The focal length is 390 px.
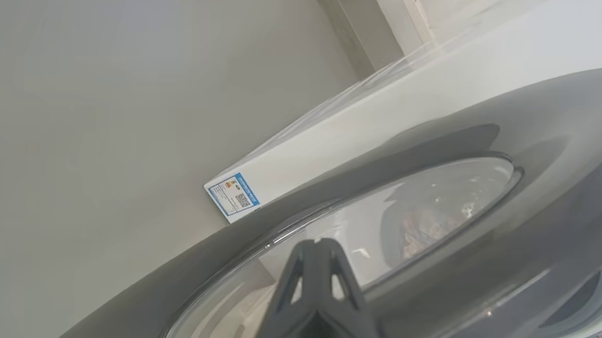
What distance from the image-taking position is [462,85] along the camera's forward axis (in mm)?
412

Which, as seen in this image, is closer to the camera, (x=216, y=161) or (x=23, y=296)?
(x=23, y=296)

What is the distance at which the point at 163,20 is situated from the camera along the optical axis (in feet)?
2.56

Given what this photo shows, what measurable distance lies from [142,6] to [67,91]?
0.24 metres

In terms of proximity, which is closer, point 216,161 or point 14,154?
point 14,154

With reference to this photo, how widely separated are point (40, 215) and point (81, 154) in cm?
10.9

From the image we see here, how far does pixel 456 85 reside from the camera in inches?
16.37

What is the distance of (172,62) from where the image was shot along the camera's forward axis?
30.28 inches

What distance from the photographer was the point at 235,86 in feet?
2.81

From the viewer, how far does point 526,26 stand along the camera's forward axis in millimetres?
358

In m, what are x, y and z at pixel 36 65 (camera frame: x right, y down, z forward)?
(-0.403, -0.158, 0.608)

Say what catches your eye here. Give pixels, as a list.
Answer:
- door [377,251]

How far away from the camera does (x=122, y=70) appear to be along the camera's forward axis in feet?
2.28

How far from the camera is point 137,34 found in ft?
2.42

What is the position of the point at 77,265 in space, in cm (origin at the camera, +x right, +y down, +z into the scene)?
(-31.9, 13.9, 56.2)

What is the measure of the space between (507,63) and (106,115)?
23.53 inches

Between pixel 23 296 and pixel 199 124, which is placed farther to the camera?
pixel 199 124

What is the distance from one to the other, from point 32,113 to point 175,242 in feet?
0.94
